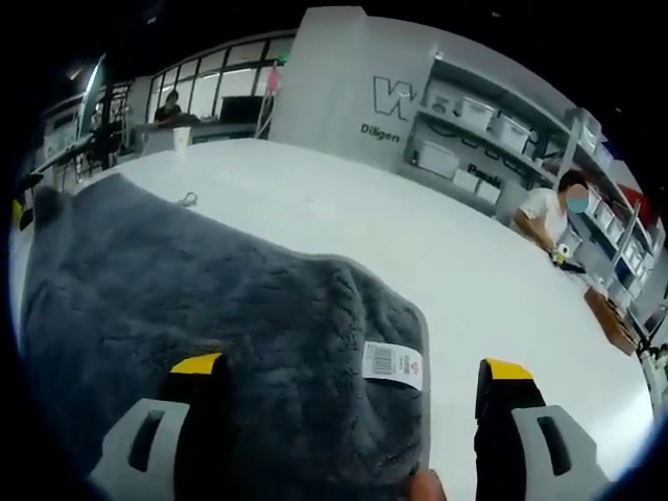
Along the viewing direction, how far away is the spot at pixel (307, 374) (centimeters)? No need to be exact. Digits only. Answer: 12
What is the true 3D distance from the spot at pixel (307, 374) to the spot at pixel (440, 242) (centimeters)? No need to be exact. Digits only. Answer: 33
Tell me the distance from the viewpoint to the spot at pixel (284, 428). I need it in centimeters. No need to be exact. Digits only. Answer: 9
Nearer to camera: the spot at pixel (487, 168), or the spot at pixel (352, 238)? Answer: spot at pixel (352, 238)
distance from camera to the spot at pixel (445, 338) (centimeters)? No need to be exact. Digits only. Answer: 18
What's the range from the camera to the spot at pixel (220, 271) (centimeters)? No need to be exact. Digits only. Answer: 17
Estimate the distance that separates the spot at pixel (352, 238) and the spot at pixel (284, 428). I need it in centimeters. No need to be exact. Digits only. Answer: 24
